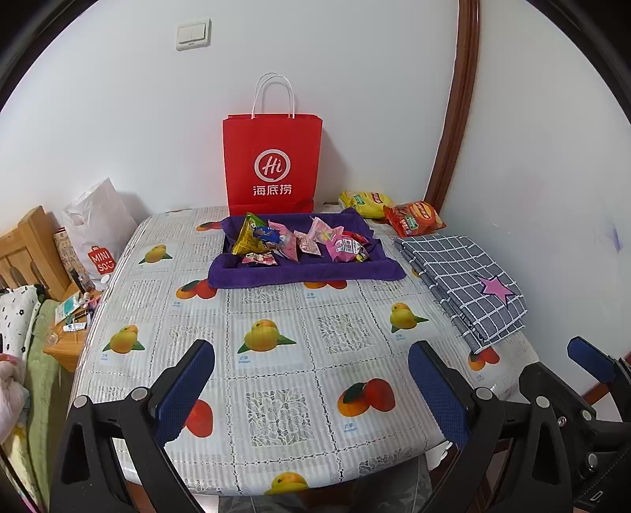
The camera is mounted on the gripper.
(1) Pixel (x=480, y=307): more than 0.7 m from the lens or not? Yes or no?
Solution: No
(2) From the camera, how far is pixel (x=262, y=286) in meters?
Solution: 0.441 m
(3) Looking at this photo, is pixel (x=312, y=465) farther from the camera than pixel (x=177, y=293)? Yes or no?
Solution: No
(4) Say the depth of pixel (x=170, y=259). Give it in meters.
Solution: 0.475 m
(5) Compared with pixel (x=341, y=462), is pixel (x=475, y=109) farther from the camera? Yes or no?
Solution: Yes
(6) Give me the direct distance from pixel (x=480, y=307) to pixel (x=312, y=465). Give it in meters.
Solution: 0.409 m
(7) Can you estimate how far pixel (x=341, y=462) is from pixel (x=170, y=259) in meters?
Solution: 0.501 m
